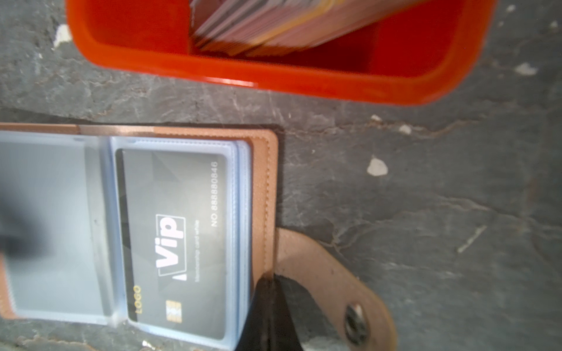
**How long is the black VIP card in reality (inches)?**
3.4 inches

